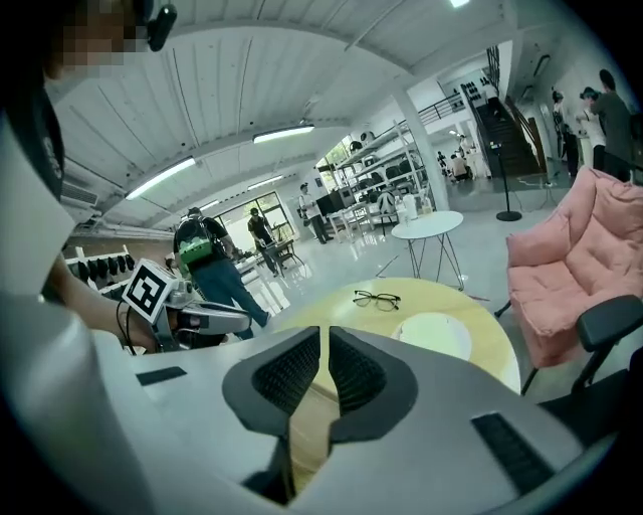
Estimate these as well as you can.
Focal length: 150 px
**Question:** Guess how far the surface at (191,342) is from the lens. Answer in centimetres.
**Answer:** 15.9 cm

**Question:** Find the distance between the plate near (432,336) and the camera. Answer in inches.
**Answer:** 8.4 in

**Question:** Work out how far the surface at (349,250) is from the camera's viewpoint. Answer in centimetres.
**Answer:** 303.6 cm

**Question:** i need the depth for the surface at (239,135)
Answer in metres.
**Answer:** 2.099 m

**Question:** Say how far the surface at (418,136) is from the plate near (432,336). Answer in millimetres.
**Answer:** 3309 mm

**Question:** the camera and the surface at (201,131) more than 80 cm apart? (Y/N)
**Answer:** Y

